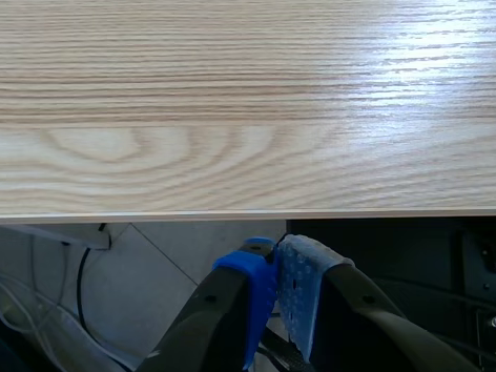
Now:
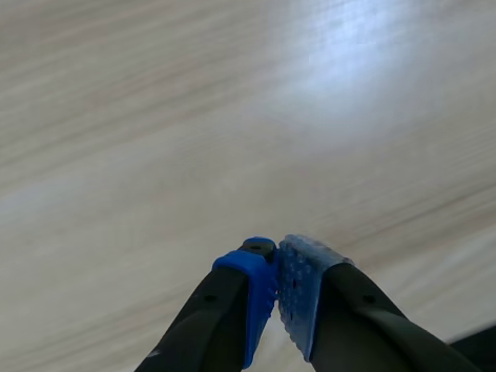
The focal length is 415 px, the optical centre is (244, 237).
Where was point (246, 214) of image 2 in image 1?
[263, 30]
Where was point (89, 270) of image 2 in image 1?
[96, 28]
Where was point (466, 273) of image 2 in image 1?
[452, 156]
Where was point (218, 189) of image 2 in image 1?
out of view
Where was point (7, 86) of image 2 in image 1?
out of view
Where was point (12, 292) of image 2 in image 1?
[15, 23]
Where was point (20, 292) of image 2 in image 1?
[23, 26]
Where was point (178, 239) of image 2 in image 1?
[191, 29]
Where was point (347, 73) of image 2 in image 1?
out of view
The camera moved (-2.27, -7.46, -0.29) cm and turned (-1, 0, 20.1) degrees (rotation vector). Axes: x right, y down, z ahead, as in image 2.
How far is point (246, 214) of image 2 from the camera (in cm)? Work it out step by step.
Match in image 1: (263, 30)
Lens distortion: small
Without the rotation = (263, 30) rotated by (1, 0, -20.1) degrees = (189, 27)
Disparity in y = 27 - 214 = -187 px
Pixels from centre = 27 - 237 = -210 px
Depth = (focal length * move down - pixels from centre * move ahead) / disparity = (415 * (-7.46) - (-210) * (-0.29)) / (-187) = (-3095.9 - 60.9) / (-187) = -3156.8 / (-187) = 16.9 cm
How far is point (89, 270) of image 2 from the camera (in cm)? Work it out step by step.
Match in image 1: (96, 28)
Lens distortion: small
Without the rotation = (96, 28) rotated by (1, 0, -20.1) degrees = (30, 83)
Disparity in y = 83 - 270 = -187 px
Pixels from centre = 83 - 237 = -154 px
Depth = (focal length * move down - pixels from centre * move ahead) / disparity = (415 * (-7.46) - (-154) * (-0.29)) / (-187) = (-3095.9 - 44.66) / (-187) = -3140.56 / (-187) = 16.8 cm
